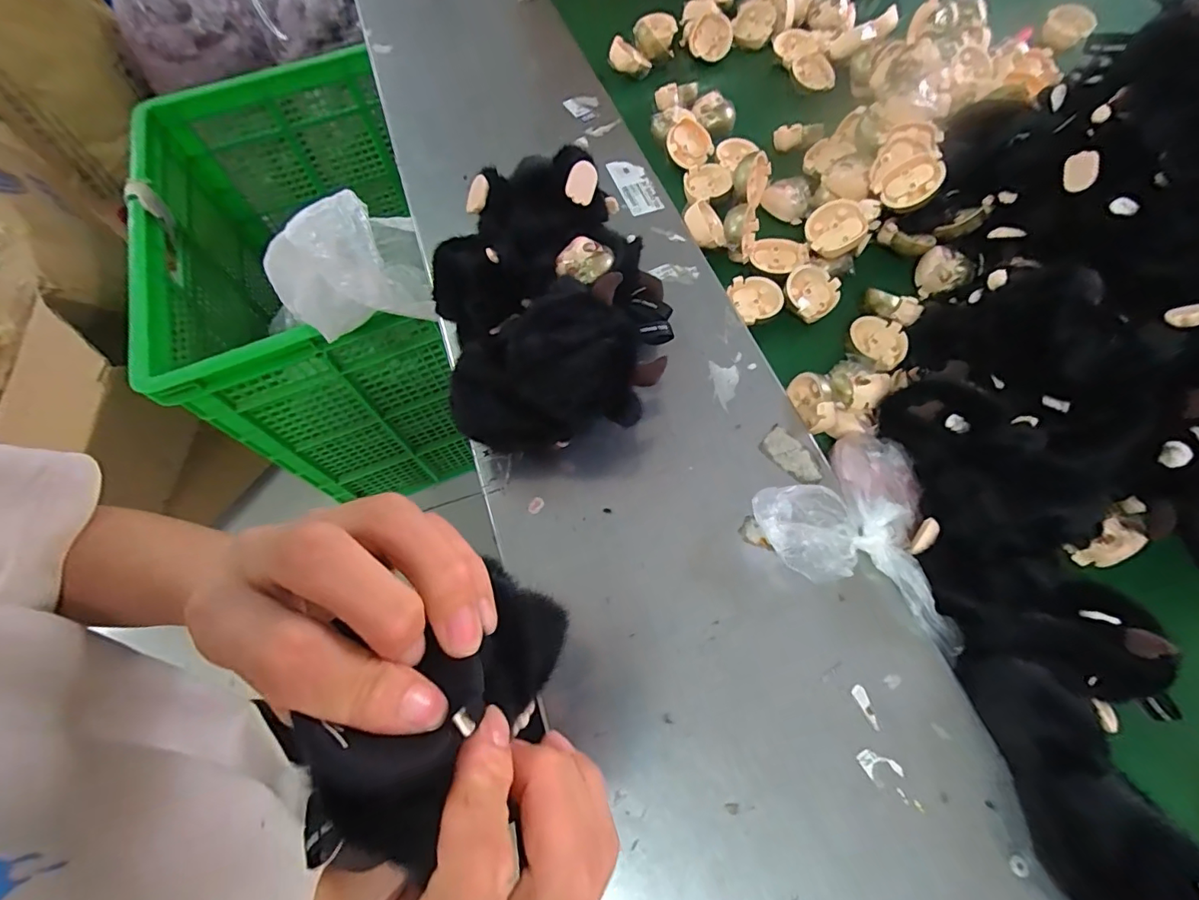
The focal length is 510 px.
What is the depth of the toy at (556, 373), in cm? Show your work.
Edges: (456, 426), (637, 329)
Real span ≈ 14.4 cm
Span in the image = sqrt((637 - 456)^2 + (426 - 329)^2) = 205 px
Depth = focal length * real span / span in the image = 510 * 14.4 / 205 = 35.8 cm
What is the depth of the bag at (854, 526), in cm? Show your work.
Edges: (832, 454), (958, 651)
Real span ≈ 15.2 cm
Span in the image = sqrt((958 - 832)^2 + (651 - 454)^2) = 234 px
Depth = focal length * real span / span in the image = 510 * 15.2 / 234 = 33.1 cm
